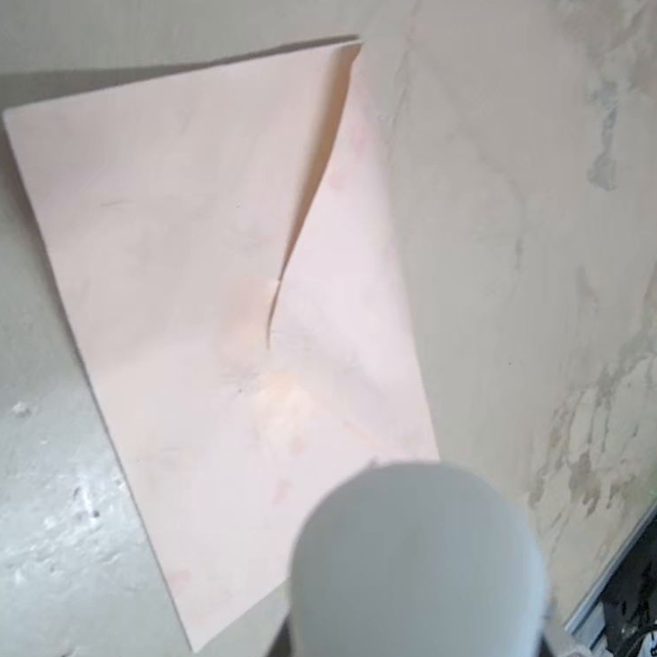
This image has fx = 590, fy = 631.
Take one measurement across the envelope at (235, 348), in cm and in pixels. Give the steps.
Physical span ≈ 11.1 cm
Opposite edges: (90, 383), (407, 307)
Span in pixels = √((407 - 90)² + (383 - 307)²) = 326 px
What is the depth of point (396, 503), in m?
0.06
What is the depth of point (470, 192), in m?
0.25
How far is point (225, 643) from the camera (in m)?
0.20
